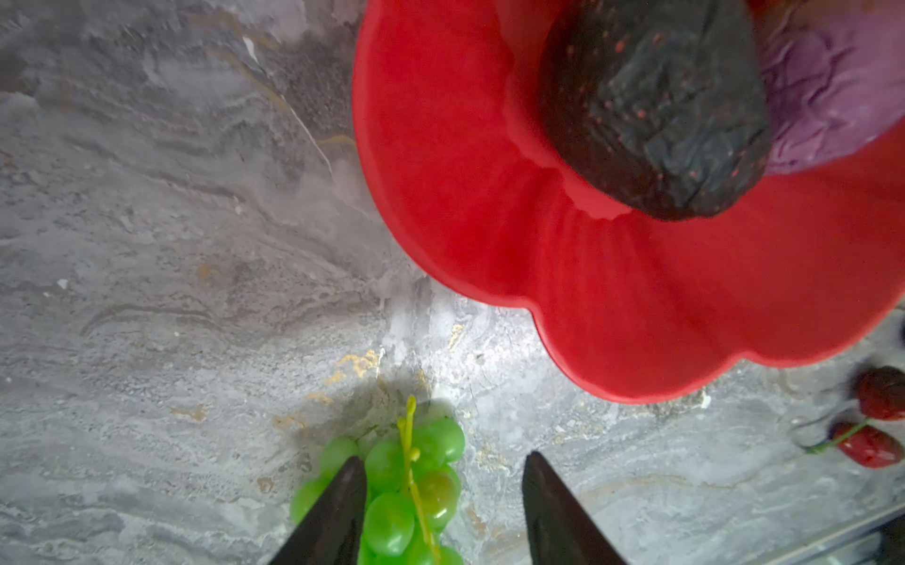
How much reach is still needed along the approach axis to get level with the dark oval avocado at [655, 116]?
The dark oval avocado at [655, 116]: 0.037 metres.
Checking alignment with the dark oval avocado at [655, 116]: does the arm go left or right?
That's right.
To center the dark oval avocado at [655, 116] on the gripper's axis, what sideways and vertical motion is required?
The gripper should go 0.060 metres to the right and 0.089 metres up.
